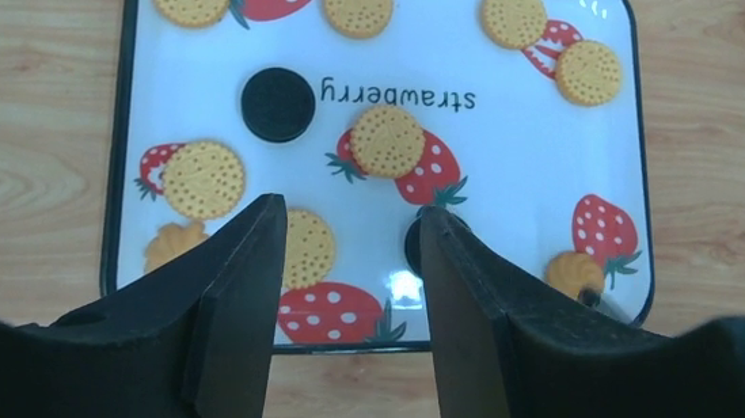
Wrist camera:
To protect a centred gripper from the golden cookie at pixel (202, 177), on which side should a bumper pad go, left or right?
left

From the camera's view, which side of the golden cookie, left or right, is farther from the gripper?
left

